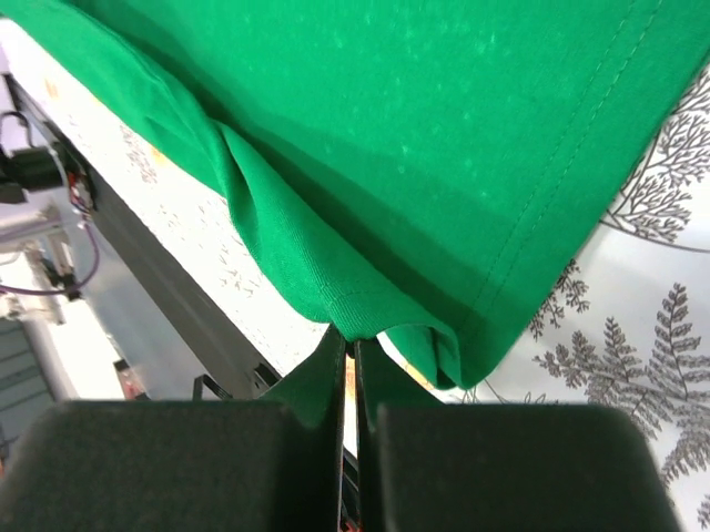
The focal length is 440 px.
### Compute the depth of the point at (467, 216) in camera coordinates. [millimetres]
151 mm

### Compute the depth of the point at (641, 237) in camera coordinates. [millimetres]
115 mm

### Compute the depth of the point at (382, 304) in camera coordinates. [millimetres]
144 mm

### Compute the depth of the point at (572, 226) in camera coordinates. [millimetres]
124 mm

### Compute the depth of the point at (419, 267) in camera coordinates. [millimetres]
176 mm

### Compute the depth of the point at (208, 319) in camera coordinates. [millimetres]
411 mm

